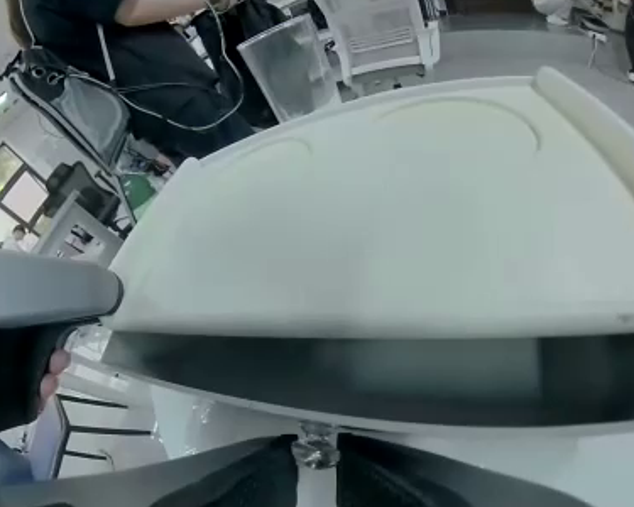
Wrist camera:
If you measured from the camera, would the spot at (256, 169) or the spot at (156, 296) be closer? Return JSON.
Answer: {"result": "spot at (156, 296)"}
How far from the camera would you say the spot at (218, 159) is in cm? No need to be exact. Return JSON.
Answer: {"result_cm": 18}
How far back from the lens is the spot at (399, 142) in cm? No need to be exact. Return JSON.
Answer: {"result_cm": 11}
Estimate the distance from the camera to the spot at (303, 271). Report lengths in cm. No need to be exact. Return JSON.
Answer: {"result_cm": 8}
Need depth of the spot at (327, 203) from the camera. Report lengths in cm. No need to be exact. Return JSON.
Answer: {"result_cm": 10}
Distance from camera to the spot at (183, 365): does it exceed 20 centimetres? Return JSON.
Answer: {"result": false}
